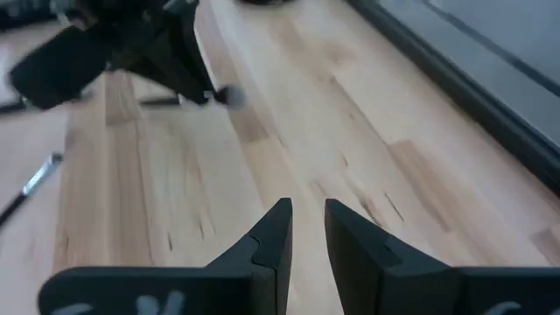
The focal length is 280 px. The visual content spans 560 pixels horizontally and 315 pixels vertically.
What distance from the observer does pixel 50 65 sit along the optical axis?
5.95 inches

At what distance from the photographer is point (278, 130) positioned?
291 millimetres

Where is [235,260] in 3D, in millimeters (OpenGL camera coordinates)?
(-10, -22, -61)

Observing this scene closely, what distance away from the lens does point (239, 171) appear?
26.6 cm

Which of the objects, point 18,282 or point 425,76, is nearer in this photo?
point 18,282

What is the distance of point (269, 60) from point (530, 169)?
0.290 meters

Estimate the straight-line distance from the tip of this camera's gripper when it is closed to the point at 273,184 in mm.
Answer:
148

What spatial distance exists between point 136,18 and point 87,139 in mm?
177

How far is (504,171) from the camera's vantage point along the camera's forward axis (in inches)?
9.68

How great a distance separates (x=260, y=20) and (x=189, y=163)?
0.257 m

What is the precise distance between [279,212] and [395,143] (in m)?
0.213

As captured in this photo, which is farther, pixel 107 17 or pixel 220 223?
pixel 220 223

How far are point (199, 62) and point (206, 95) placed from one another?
0.093 feet

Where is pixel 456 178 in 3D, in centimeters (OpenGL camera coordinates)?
(15.3, -1.7, -24.6)

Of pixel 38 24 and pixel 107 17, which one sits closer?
pixel 107 17

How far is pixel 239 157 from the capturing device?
27.5 cm

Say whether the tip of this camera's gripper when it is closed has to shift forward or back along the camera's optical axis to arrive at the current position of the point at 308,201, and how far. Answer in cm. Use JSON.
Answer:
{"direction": "forward", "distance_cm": 13.4}

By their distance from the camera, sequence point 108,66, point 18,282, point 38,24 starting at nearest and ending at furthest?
point 108,66, point 18,282, point 38,24

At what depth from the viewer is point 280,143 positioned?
11.08 inches

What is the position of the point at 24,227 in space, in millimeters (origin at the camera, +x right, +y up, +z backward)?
(-225, -61, -247)

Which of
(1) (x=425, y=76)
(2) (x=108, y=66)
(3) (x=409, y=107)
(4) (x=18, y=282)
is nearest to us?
(2) (x=108, y=66)

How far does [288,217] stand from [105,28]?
180mm

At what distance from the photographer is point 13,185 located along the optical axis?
0.275 metres

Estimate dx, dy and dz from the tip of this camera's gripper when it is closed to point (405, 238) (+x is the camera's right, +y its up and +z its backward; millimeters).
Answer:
(86, -43, -110)

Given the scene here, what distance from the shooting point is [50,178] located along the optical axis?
0.277m

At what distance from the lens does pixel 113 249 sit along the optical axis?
0.231 m

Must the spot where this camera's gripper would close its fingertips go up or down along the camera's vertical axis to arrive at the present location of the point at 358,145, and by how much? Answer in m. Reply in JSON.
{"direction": "up", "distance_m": 0.031}
